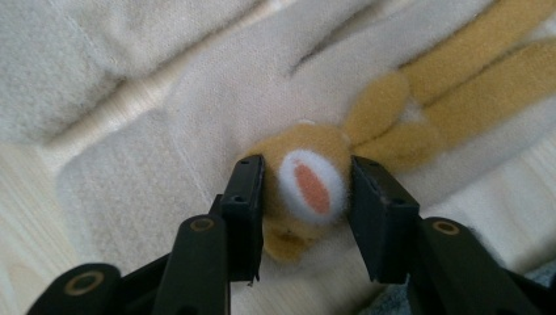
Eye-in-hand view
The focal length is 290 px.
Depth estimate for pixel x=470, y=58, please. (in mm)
about 87 millimetres

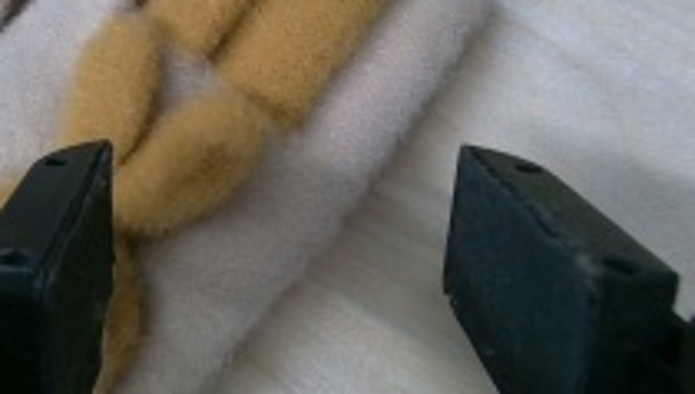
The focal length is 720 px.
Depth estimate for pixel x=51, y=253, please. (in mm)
about 68 millimetres

